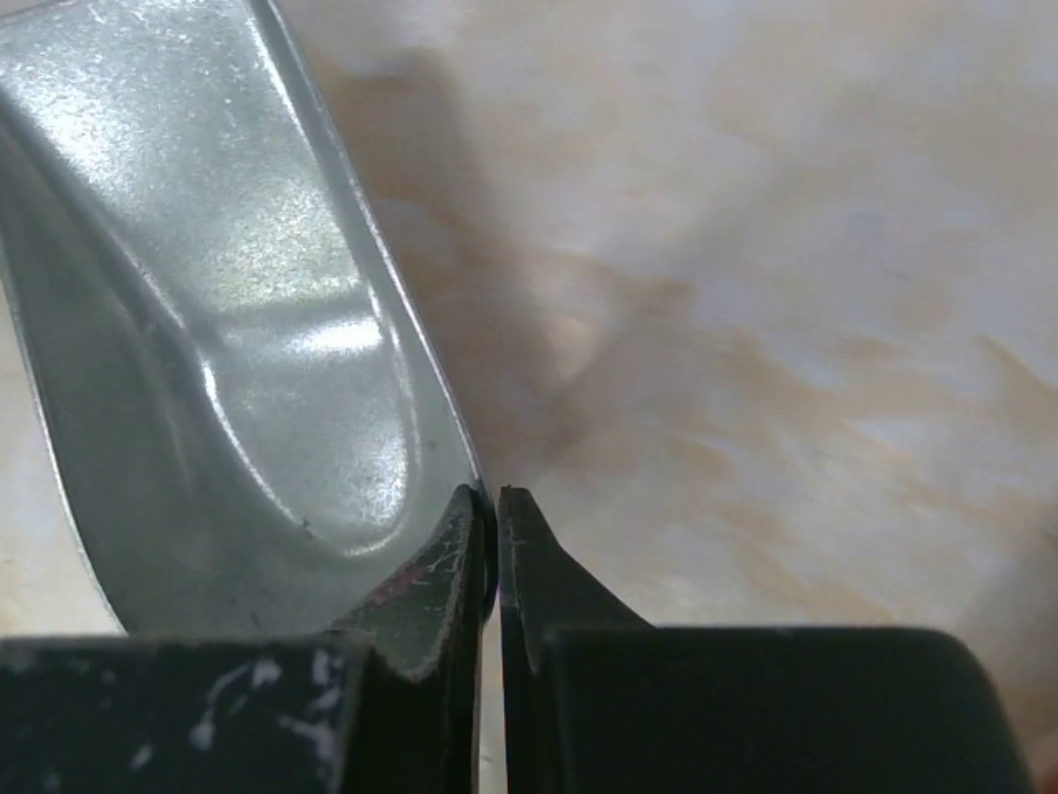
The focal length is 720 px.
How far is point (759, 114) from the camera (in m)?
0.130
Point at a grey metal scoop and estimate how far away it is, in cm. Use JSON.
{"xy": [263, 454], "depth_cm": 15.6}
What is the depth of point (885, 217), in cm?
12.9
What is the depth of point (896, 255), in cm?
13.1
